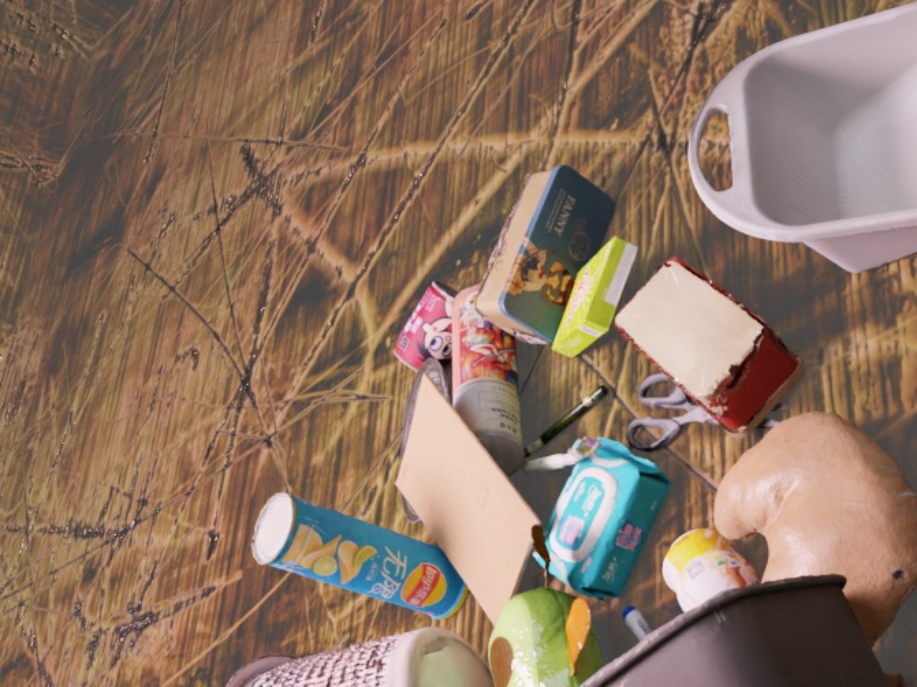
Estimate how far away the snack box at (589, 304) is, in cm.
118.6
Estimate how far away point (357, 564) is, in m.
1.18
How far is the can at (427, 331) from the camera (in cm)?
141.0
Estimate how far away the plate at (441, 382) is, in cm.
134.6
